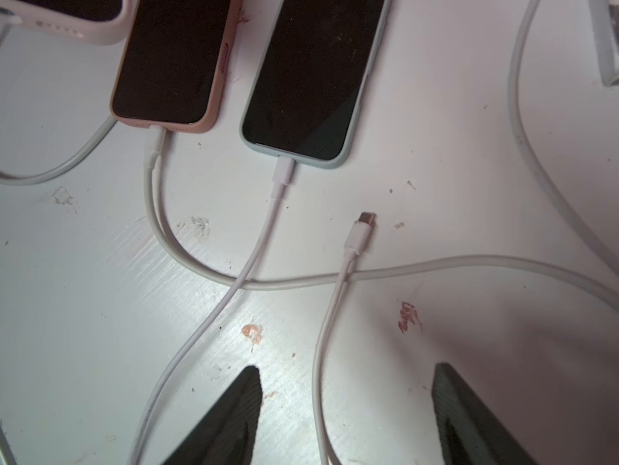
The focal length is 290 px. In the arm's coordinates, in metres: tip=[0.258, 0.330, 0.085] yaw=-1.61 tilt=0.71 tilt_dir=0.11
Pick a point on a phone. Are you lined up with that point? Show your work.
Phone: at (318, 58)
Where the gripper would land if it went straight down: (359, 344)
Offset right in the picture ~ -0.027 m
Offset up in the picture ~ 0.168 m
Picture right, in the arm's axes = (cos(yaw), sin(yaw)) = (cos(-1.61), sin(-1.61)) = (-0.039, -0.999)
Picture up, in the arm's axes = (-sin(yaw), cos(yaw)) = (0.999, -0.039)
Move = offset right * picture right + offset up * picture up = -0.027 * (-0.039, -0.999) + 0.168 * (0.999, -0.039) = (0.169, 0.020) m
Goal = tip + move = (0.258, 0.330) + (0.169, 0.020) = (0.427, 0.350) m
Distance to move = sqrt(0.169**2 + 0.020**2) = 0.170 m
Lined up (within 0.02 m)? 0.170 >= 0.02, so no
